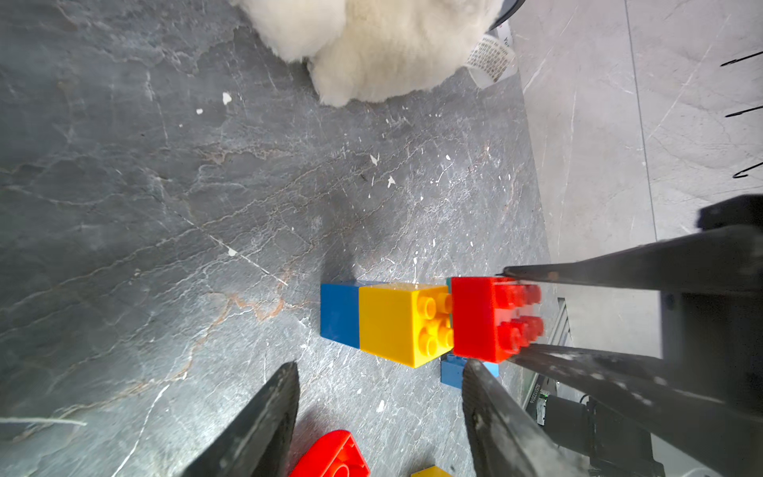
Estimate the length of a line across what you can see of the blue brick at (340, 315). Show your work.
True span: about 3.8 cm
Opposite edges: (332, 340), (353, 281)
Span in pixels = sqrt((353 - 332)^2 + (340 - 281)^2) = 63 px
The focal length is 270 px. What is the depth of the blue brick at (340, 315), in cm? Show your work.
Depth = focal length * true span / span in pixels = 270 * 3.8 / 63 = 16.3 cm
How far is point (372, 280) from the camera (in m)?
0.21
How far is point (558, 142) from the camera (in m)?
0.60
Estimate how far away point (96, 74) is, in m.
0.11
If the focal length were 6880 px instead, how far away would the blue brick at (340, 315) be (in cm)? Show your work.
Depth = focal length * true span / span in pixels = 6880 * 3.8 / 63 = 415.0 cm
